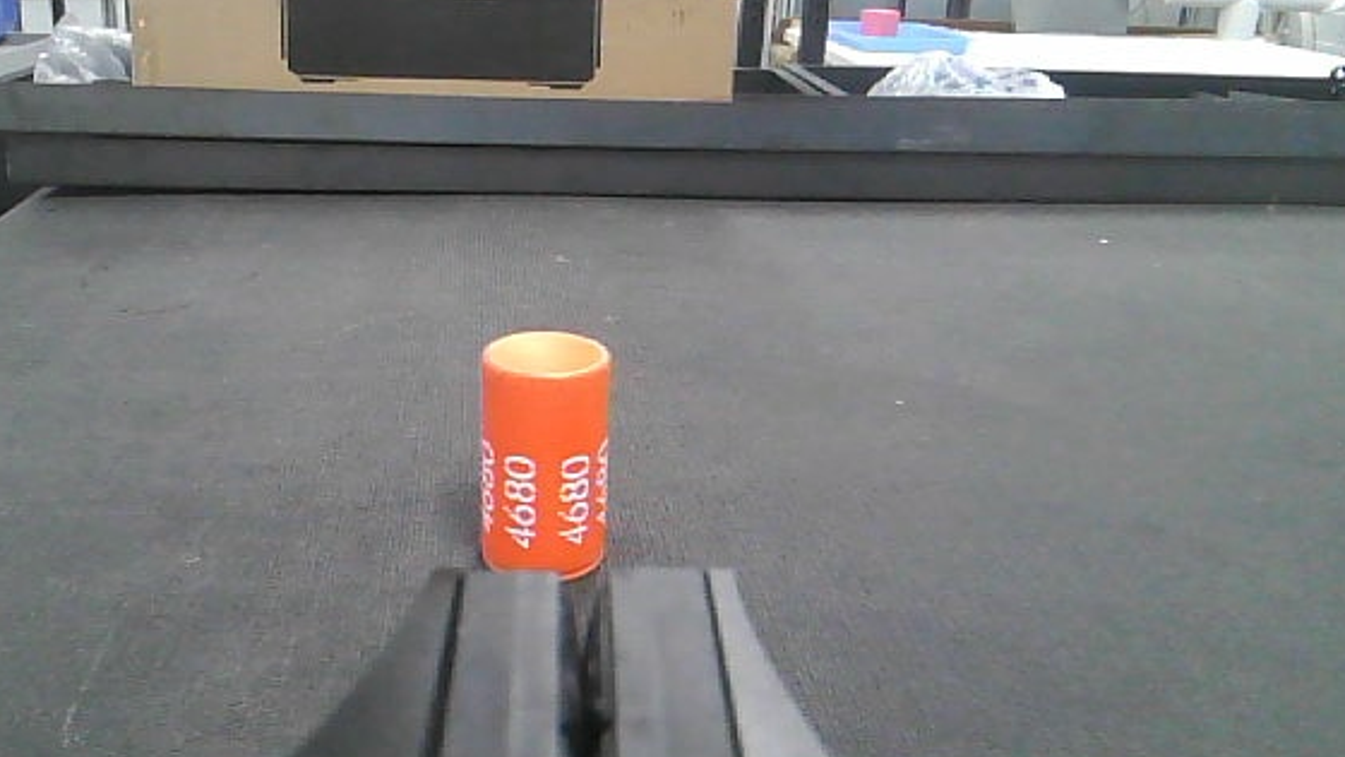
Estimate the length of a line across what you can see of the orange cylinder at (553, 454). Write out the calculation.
Real size ≈ 4.3 cm
Edges: (482, 452), (607, 456)
Size in the image = sqrt((607 - 482)^2 + (456 - 452)^2) = 125 px
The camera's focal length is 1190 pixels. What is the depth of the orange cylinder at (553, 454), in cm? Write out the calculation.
Distance = focal length * real size / size in the image = 1190 * 4.3 / 125 = 40.9 cm
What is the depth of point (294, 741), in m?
0.353
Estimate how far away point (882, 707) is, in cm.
36.2
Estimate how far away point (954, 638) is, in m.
0.397
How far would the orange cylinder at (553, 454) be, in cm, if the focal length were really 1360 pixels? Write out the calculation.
Distance = focal length * real size / size in the image = 1360 * 4.3 / 125 = 46.8 cm
